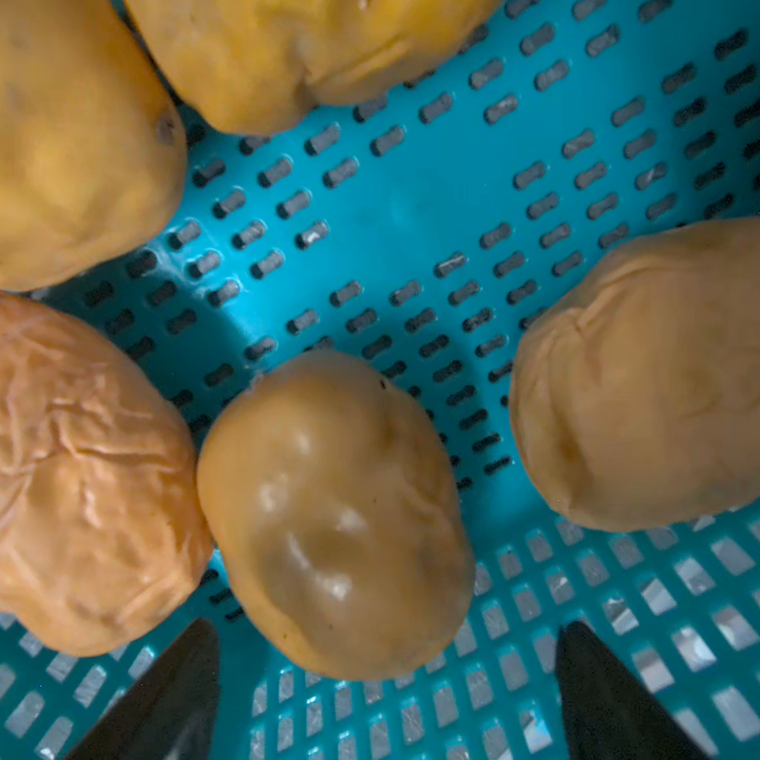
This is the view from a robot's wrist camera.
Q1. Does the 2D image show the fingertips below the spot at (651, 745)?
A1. No.

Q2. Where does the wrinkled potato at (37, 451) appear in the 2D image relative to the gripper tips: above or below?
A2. Above.

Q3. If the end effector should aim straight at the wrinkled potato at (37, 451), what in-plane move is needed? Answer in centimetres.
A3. 7.5 cm to the left, 2.8 cm up.

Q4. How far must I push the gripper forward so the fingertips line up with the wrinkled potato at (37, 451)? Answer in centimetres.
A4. 1.9 cm.

